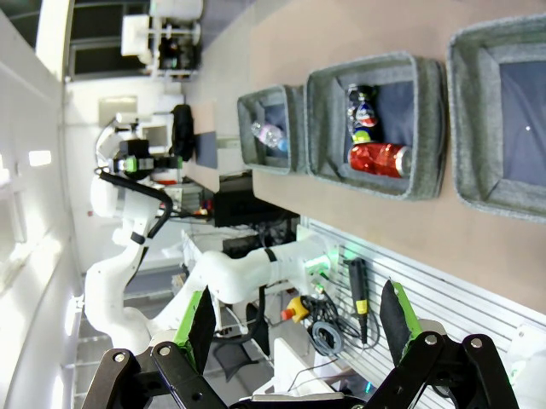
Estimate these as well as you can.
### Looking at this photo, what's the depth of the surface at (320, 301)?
The range from the camera to the surface at (320, 301) is 1.022 m.

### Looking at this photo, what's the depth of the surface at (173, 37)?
The range from the camera to the surface at (173, 37) is 4.316 m.

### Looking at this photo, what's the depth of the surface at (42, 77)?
The range from the camera to the surface at (42, 77) is 3.516 m.

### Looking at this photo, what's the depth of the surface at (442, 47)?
The range from the camera to the surface at (442, 47) is 0.391 m.

